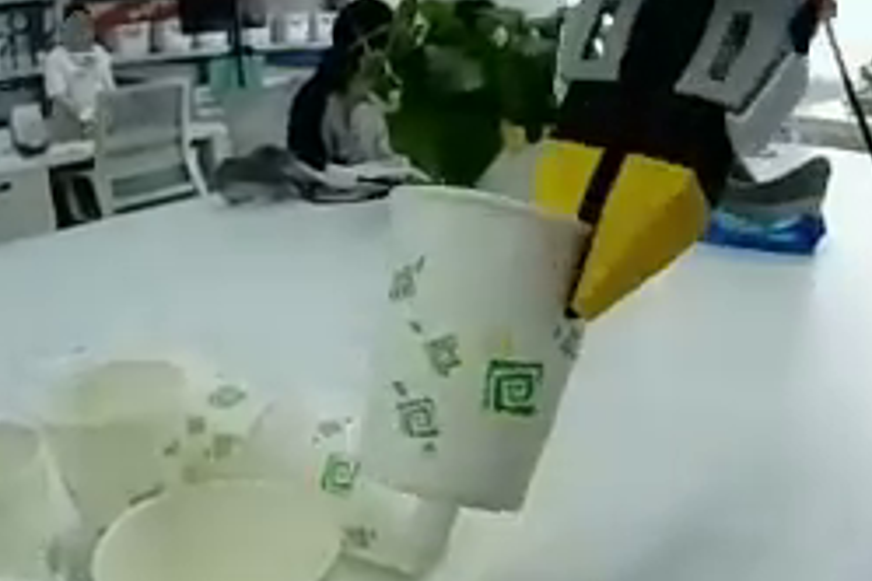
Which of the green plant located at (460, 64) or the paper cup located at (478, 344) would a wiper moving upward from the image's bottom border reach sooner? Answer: the paper cup
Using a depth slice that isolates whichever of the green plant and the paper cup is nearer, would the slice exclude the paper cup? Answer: no
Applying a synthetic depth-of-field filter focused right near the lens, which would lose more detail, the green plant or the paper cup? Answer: the green plant
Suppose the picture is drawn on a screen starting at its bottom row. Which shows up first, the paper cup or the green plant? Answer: the paper cup
